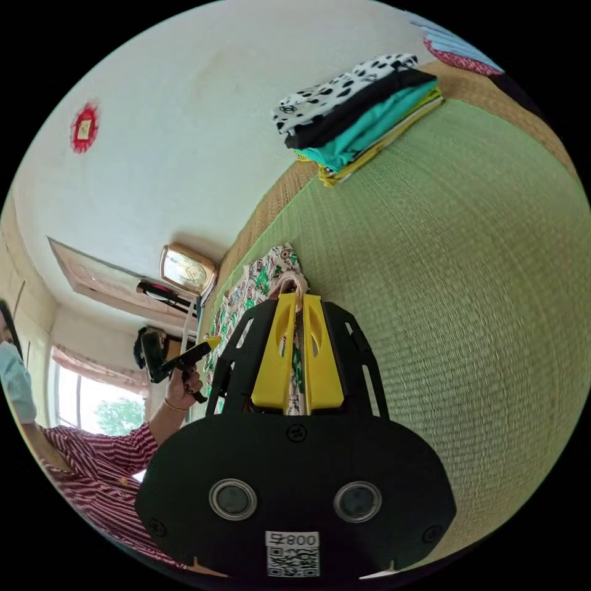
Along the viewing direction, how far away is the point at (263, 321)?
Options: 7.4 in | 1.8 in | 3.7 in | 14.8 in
3.7 in

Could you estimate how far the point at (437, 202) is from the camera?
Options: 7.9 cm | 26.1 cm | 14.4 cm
14.4 cm

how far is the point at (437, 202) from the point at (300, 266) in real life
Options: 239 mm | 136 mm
239 mm

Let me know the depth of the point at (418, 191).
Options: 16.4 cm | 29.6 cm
16.4 cm

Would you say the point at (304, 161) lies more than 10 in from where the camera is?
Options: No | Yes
Yes

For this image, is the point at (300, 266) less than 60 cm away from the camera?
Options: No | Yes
Yes

